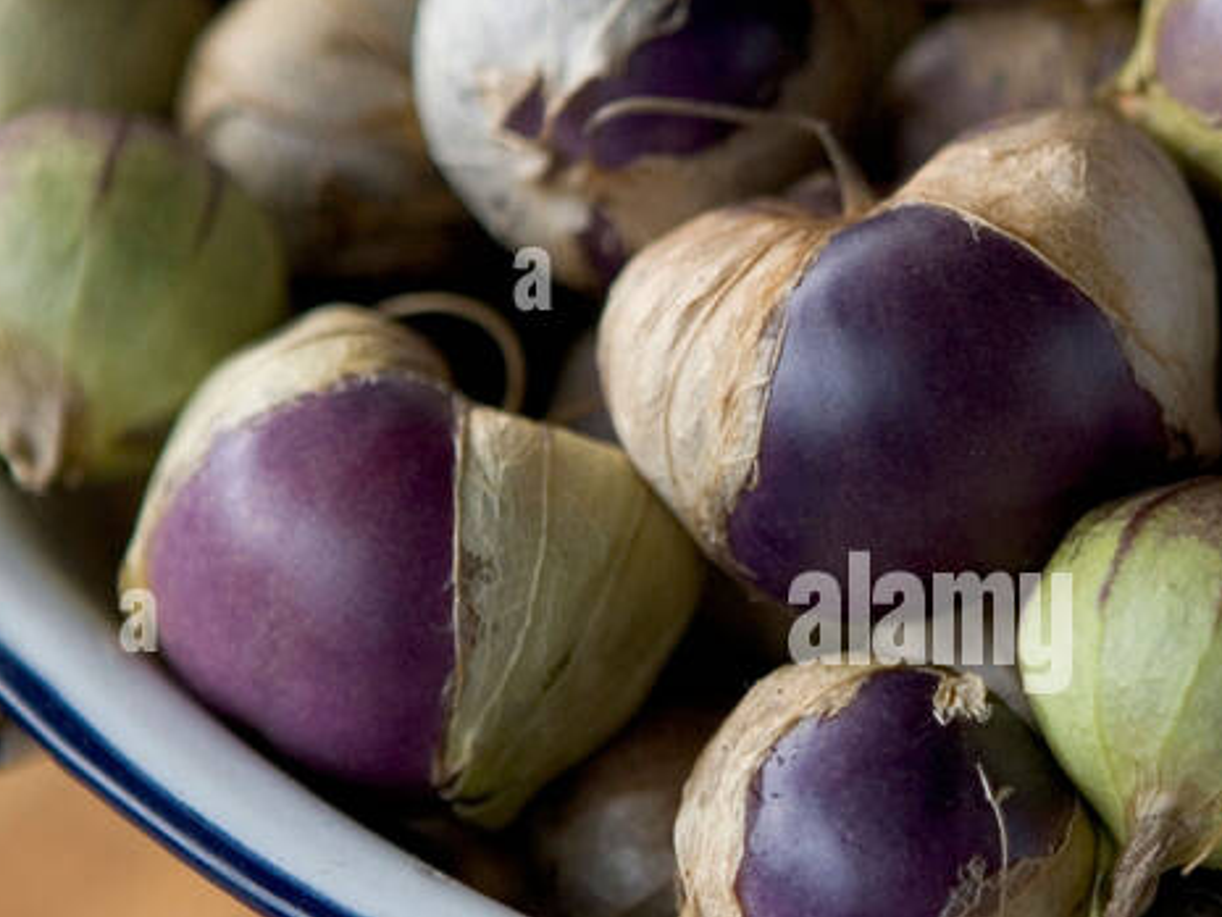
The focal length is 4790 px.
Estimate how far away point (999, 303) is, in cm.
36.5
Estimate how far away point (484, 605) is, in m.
0.37
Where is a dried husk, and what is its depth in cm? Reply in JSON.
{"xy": [997, 185], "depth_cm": 37.5}
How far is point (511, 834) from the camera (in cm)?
39.0
